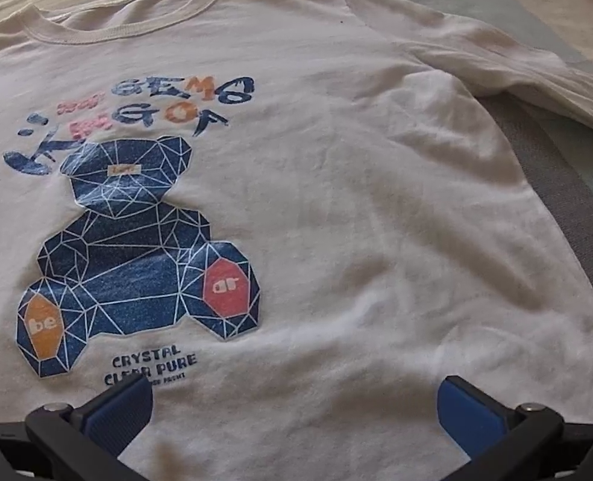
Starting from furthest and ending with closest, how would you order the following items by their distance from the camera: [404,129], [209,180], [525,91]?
1. [525,91]
2. [404,129]
3. [209,180]

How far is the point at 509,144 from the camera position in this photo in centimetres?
24.1

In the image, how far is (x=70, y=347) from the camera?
0.521 ft

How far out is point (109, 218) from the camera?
0.190m

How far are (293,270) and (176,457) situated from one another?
0.089 meters

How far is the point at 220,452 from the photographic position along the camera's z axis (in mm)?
145

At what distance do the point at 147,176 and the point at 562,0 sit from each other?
0.578 m

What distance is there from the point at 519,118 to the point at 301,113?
155mm

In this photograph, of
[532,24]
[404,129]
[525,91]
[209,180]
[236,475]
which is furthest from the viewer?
[532,24]

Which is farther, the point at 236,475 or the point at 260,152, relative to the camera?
the point at 260,152

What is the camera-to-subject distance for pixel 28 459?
2.98 inches

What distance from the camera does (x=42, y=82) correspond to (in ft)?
0.827

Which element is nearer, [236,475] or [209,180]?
[236,475]

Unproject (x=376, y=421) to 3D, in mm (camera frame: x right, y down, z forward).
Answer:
(30, 67, 156)

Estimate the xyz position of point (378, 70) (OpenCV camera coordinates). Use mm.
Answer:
(53, -111, 274)

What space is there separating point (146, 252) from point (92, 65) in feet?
0.525

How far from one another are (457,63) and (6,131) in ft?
0.961

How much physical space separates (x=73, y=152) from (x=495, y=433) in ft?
0.749

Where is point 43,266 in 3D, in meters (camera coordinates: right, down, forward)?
(-0.112, 0.010, 0.176)

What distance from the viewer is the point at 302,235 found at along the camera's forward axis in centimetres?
19.9

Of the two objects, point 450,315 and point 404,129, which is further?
point 404,129

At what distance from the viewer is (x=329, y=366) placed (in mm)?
165

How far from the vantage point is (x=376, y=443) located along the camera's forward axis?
0.498ft
